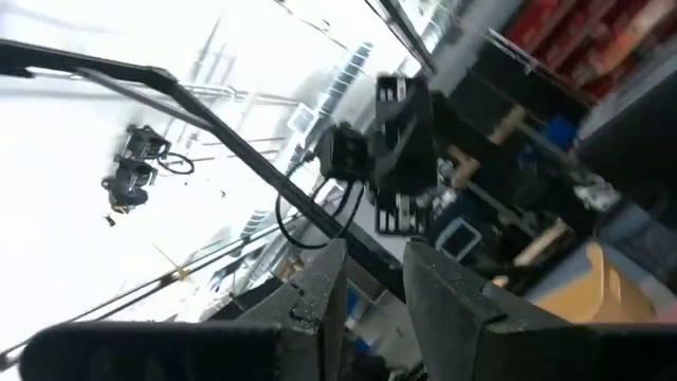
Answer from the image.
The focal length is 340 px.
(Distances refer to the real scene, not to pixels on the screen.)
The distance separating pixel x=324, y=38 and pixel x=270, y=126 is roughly 1.10 m.
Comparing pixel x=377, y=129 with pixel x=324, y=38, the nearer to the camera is pixel x=377, y=129.
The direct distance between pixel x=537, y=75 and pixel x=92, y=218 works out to 4.43 m.
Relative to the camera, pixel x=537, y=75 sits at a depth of 3.51 m.
